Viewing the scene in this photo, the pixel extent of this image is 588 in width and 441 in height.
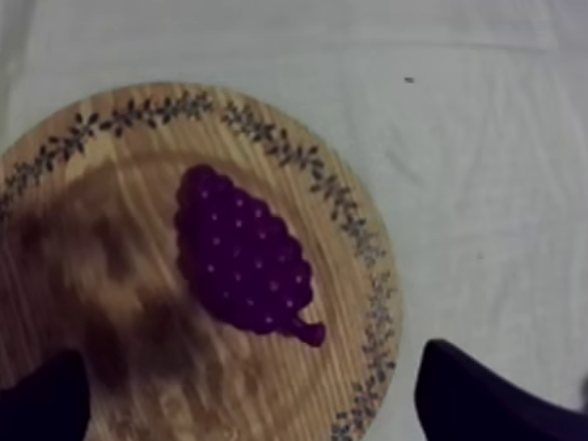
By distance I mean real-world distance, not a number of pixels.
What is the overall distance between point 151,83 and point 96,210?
0.109m

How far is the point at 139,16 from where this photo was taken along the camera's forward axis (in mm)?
382

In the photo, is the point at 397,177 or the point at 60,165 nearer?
the point at 60,165

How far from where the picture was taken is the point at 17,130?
342 millimetres

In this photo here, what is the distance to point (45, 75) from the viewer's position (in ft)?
1.159

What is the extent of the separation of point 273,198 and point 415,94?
16.1cm

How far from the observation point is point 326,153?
1.308 ft

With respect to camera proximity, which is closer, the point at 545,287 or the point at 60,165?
the point at 60,165

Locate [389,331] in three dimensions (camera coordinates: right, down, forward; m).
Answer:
(0.076, 0.087, 0.389)

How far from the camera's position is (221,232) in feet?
1.208

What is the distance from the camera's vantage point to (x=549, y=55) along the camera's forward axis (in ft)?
1.585

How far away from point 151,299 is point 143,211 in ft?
0.213

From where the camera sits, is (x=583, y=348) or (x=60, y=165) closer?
(x=60, y=165)

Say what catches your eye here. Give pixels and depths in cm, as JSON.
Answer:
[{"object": "grapes", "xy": [242, 254], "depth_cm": 37.0}, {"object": "board", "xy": [53, 280], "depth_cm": 33.5}]

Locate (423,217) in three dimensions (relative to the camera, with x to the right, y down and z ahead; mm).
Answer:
(107, -2, 409)

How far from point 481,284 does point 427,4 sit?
26.8cm

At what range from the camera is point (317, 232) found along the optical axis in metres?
0.385

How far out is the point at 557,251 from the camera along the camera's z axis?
44.5cm
